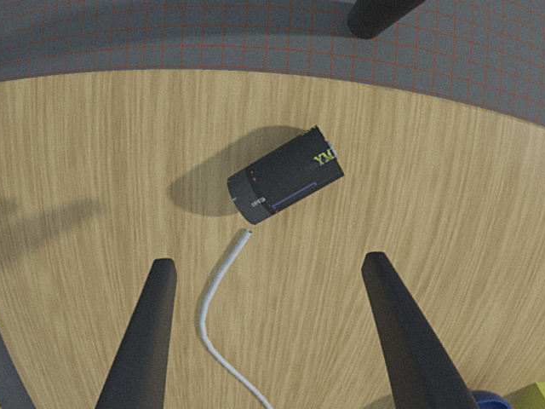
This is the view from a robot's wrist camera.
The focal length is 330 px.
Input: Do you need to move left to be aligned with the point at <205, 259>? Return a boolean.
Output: true
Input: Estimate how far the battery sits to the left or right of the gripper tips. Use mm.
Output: right 14
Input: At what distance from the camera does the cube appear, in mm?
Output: 208
